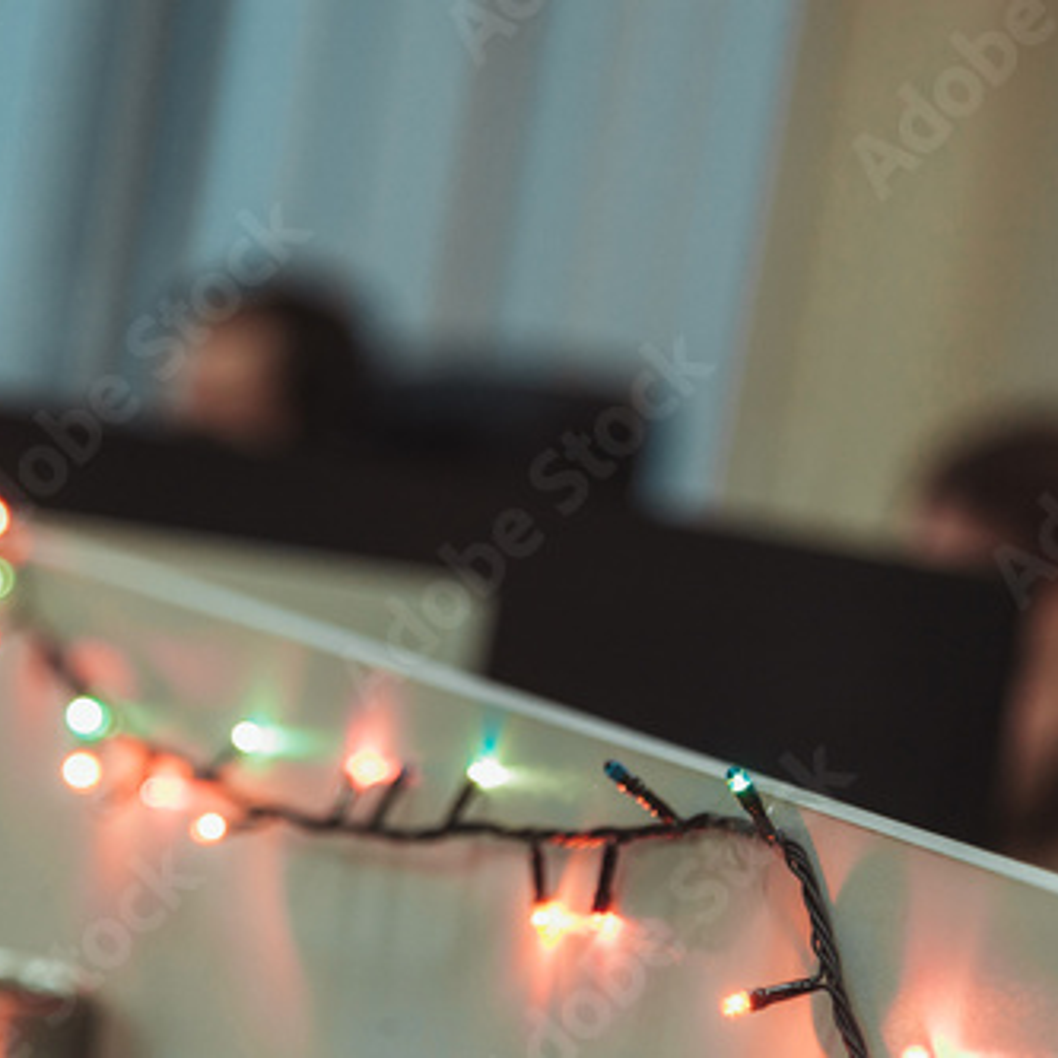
The surface at [166, 853] closer than the surface at [548, 560]? (yes/no)
Answer:
yes
does the computer monitor @ [773, 659] sit further than 6 m away from the lens
(yes/no)
Answer:
no
Camera distance of the surface at [344, 868] in m? Roughly is fine. Reply in plain English.
Answer:
The z-distance from the camera to the surface at [344, 868] is 2.3 m.
Work out how far the surface at [303, 579] is from the camera's viewpoint. Measure in m. Roughly is fine. Reply in plain English.
Answer:
In camera coordinates, the surface at [303, 579] has a depth of 2.8 m.
Can you measure the surface at [303, 579] to the computer monitor @ [773, 659] in m? Roughly is fine. Reply in plain English.
Answer:
Straight-line distance, the surface at [303, 579] to the computer monitor @ [773, 659]: 0.5 m.
distance the surface at [344, 868] and the surface at [548, 560]
Measure in m. Roughly is fine. Reply in plain English.
Answer:
Straight-line distance, the surface at [344, 868] to the surface at [548, 560]: 0.6 m.
